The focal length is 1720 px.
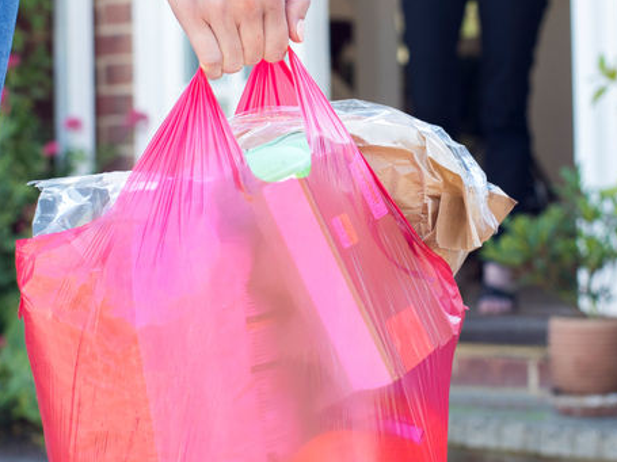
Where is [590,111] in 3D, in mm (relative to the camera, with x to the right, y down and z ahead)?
(738, -312, 4475)

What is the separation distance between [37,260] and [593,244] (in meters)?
2.79

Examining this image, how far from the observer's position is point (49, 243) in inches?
58.3

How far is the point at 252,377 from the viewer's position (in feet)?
4.59

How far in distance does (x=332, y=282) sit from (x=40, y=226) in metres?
0.28

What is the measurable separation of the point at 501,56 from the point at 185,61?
1144 millimetres

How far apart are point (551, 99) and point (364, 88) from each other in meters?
0.90

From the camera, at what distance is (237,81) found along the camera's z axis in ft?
17.7

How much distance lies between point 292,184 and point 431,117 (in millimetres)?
3804

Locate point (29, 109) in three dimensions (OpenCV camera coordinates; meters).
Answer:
(-0.92, -0.41, 5.74)

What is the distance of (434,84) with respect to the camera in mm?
5108

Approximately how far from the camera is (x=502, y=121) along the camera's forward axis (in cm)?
498

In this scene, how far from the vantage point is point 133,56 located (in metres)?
5.67

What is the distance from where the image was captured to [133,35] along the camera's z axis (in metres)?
5.67

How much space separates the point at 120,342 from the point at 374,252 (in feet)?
0.74

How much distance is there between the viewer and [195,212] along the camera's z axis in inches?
56.4

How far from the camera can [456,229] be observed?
61.5 inches

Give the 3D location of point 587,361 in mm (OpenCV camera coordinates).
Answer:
(666, 310, 4088)
